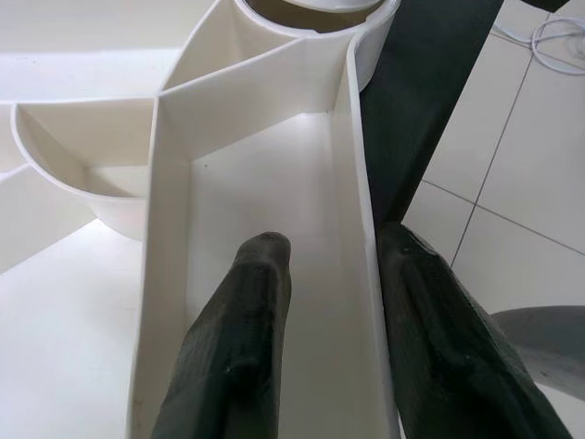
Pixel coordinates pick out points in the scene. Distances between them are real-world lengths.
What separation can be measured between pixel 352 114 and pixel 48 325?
13.5 centimetres

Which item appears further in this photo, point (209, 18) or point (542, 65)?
point (542, 65)

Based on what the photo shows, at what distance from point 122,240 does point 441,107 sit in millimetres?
149

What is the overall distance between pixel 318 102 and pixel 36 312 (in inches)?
5.62

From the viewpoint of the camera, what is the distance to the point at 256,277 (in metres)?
0.072

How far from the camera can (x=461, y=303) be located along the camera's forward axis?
0.211 ft

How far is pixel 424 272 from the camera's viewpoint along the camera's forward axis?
0.233 feet

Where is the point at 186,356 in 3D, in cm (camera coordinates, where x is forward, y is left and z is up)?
(6.4, 1.8, -2.3)

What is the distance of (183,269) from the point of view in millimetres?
145

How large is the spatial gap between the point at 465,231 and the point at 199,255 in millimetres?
864

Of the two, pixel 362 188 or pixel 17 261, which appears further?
pixel 17 261

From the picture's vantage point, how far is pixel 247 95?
15.8 cm

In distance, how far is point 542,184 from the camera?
35.74 inches

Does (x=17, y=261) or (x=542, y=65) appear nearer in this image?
(x=17, y=261)

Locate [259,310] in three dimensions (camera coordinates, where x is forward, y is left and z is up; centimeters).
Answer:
(6.4, 0.6, -1.5)

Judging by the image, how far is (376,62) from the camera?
0.551ft

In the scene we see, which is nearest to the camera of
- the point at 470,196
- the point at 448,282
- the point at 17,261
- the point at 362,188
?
the point at 448,282

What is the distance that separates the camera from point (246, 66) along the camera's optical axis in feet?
0.481

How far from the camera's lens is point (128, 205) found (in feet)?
0.459

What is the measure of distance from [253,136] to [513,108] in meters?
1.041

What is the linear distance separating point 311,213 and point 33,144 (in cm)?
11.7

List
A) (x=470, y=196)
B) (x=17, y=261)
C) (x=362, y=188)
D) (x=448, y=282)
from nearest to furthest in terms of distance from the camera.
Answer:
(x=448, y=282) < (x=362, y=188) < (x=17, y=261) < (x=470, y=196)

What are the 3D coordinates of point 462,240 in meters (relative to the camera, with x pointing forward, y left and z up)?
(0.887, -0.396, -0.050)
